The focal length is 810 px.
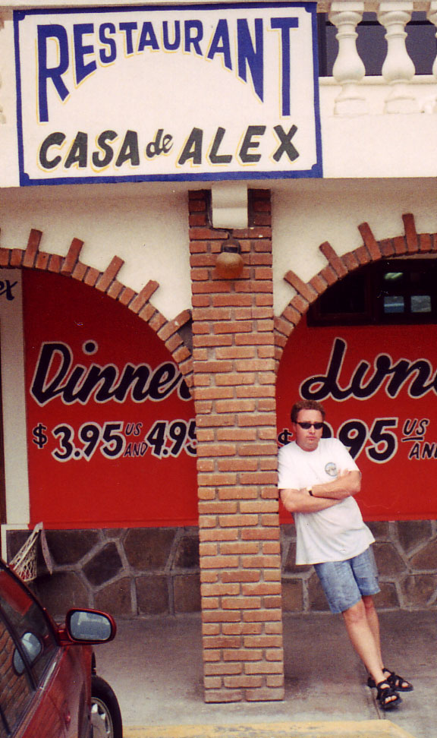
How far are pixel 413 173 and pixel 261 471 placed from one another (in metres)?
1.93

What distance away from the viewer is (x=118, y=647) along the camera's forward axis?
5.91m

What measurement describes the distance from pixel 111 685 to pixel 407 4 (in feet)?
14.7

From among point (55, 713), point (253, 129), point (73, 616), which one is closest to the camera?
point (55, 713)

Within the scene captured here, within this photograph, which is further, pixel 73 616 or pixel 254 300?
pixel 254 300

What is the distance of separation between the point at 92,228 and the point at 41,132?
2.10 ft

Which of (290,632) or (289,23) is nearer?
(289,23)

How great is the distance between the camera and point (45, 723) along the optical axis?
101 inches

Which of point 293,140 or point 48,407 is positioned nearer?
point 293,140

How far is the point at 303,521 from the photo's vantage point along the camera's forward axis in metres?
4.73

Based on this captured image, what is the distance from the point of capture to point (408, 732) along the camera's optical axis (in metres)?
4.38

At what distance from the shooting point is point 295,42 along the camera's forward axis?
453cm

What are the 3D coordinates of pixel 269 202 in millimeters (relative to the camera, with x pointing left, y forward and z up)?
(-307, 4836, 997)

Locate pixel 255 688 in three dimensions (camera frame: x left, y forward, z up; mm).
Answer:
(-217, 4773, -1885)

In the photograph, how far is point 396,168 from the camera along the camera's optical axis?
459cm

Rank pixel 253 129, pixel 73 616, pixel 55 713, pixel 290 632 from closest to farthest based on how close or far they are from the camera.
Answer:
pixel 55 713
pixel 73 616
pixel 253 129
pixel 290 632

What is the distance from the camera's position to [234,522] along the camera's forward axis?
4789 mm

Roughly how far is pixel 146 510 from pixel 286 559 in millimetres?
1187

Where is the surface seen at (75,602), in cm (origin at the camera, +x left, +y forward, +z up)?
(115, 652, -188)

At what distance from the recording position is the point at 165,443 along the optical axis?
6496mm

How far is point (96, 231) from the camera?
4.89m

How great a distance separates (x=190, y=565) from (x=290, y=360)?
1.83m

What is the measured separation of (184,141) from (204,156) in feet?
0.45
